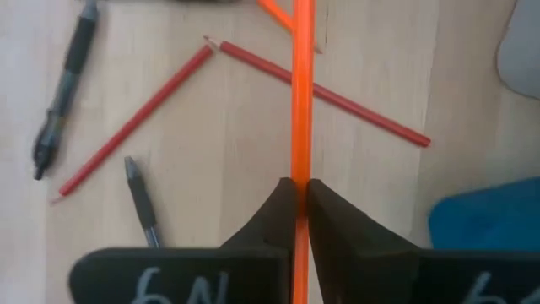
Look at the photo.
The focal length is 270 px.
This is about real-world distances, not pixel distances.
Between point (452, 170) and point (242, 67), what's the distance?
Approx. 16.8 centimetres
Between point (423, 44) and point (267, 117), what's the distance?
Approx. 12.0 centimetres
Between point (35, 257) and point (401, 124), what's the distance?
Approx. 30.5 centimetres
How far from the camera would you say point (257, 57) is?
Approx. 19.3 centimetres
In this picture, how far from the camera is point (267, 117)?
Approx. 19.9 centimetres
